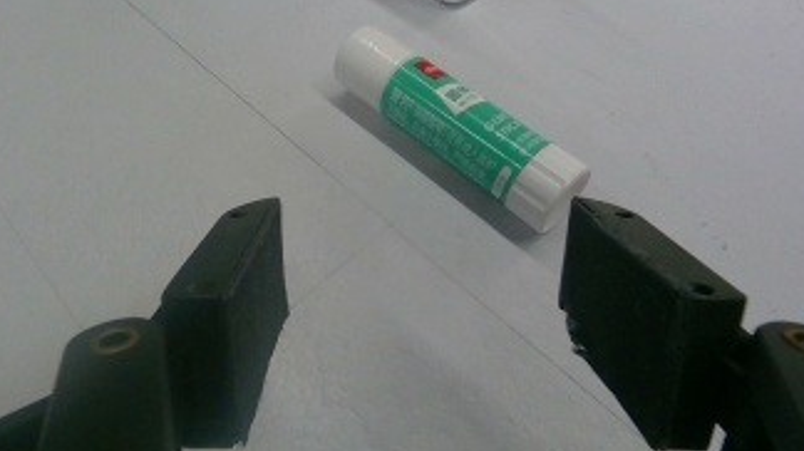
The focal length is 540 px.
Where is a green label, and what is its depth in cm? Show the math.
Pixel: (455, 122)
Edge pixels: (438, 153), (479, 97)
Size in the image = √((479 − 438)² + (153 − 97)²) = 69 px
Actual size ≈ 2.2 cm
Depth = focal length × actual size / size in the image = 540 × 2.2 / 69 = 17.2 cm
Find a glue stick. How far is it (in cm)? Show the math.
Pixel: (514, 164)
Edge pixels: (435, 152), (478, 94)
Size in the image = √((478 − 435)² + (152 − 94)²) = 72 px
Actual size ≈ 2.3 cm
Depth = focal length × actual size / size in the image = 540 × 2.3 / 72 = 17.2 cm
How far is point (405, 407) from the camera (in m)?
0.148
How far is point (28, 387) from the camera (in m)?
0.152
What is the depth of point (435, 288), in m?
0.167
